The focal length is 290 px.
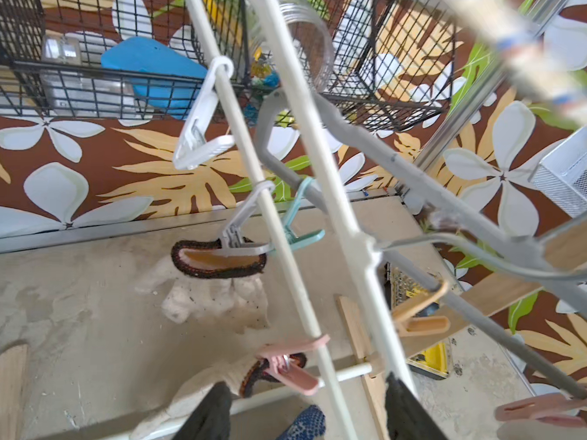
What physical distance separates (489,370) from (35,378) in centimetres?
68.2

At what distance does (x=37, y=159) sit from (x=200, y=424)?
0.42 m

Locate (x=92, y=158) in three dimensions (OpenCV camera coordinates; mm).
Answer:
(-252, -71, 391)

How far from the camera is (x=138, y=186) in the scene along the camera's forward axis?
0.45 metres

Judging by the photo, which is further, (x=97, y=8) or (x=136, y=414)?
(x=136, y=414)

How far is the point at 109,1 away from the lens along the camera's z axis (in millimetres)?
281

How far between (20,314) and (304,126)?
423 mm

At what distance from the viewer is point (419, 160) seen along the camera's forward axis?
727mm

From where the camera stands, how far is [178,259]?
0.657 feet

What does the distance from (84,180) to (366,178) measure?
0.55 meters

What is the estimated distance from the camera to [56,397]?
1.069 feet

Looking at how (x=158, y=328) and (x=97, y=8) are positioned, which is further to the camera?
(x=158, y=328)

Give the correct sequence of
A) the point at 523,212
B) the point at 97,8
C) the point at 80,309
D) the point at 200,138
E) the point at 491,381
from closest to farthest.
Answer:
the point at 200,138 → the point at 97,8 → the point at 80,309 → the point at 491,381 → the point at 523,212

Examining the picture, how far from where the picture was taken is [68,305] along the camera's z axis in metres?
0.38

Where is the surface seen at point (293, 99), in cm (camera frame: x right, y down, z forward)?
(0.0, -4.8, 12.7)

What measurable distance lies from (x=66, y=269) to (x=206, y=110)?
1.141 feet

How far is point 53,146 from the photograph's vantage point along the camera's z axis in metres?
0.36

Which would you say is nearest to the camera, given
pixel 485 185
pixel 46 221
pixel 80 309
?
pixel 80 309

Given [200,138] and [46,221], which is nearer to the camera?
[200,138]

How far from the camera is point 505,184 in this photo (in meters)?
0.59

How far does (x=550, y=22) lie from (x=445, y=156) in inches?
11.10

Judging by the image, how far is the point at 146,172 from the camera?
0.44 m

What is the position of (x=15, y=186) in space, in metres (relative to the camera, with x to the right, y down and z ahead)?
(-0.335, -0.036, 0.380)
